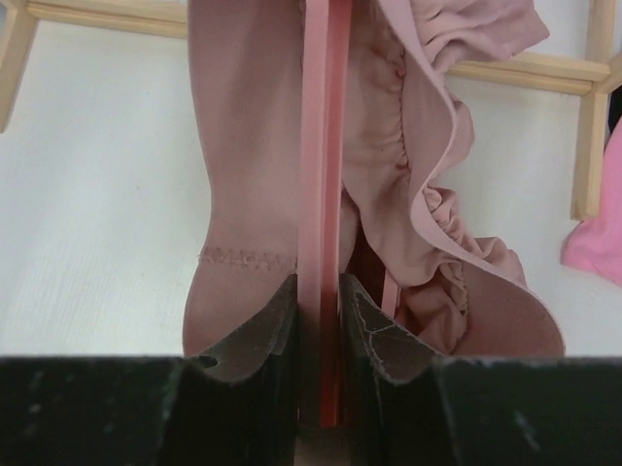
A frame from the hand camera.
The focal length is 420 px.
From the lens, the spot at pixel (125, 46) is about 17.6 inches away.
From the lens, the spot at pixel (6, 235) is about 16.5 inches away.
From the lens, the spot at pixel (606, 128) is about 15.8 inches away.
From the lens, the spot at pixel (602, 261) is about 15.1 inches away.
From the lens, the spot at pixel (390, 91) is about 6.6 inches away.
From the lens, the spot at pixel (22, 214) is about 16.6 inches away.
